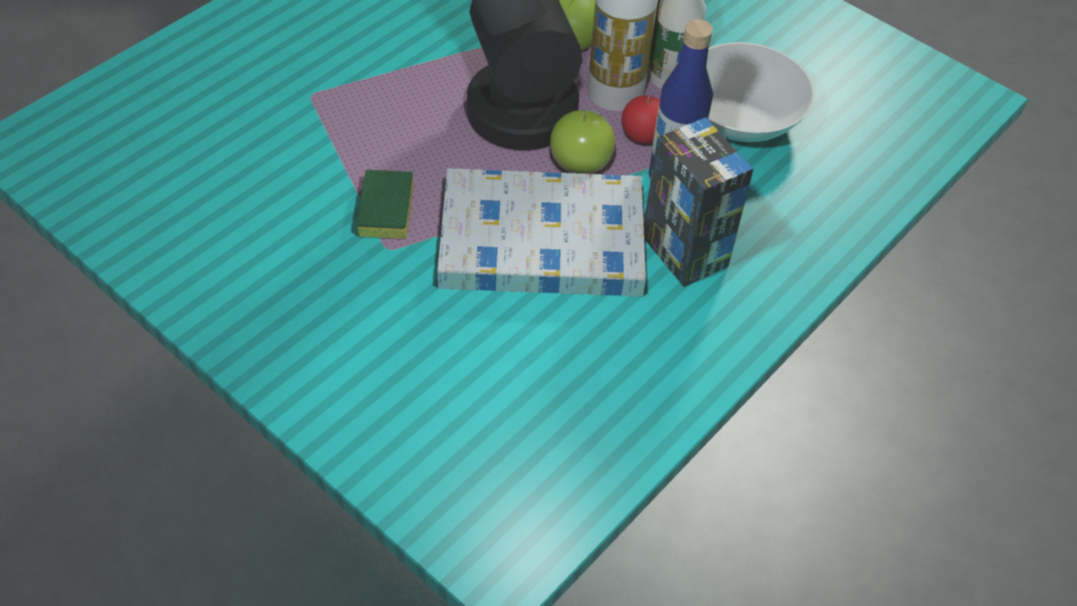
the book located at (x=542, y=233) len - 0.8ft.
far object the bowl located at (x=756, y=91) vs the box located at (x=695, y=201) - The bowl.
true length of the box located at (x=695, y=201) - 0.6ft.
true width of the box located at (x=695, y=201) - 0.4ft.
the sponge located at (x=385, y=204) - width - 0.2ft.
